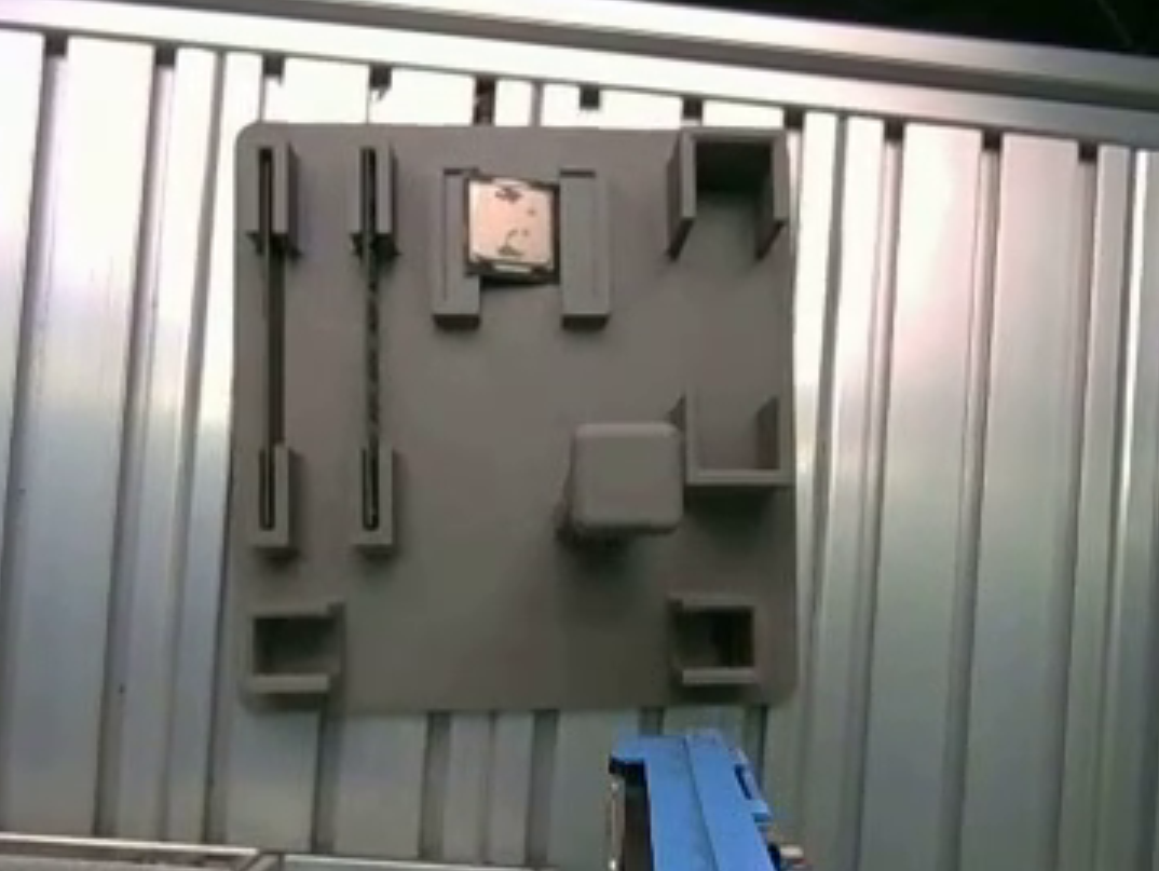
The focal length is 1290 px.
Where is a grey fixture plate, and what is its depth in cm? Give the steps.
Position in the image: (626, 357)
Edge pixels: (513, 131), (513, 707)
Size in pixels = 707 - 131 = 576 px
Physical size ≈ 21.5 cm
Depth = focal length · physical size / size in pixels = 1290 · 21.5 / 576 = 48.2 cm
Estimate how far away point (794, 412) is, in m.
0.494
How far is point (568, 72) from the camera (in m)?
0.487
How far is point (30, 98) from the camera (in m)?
0.471
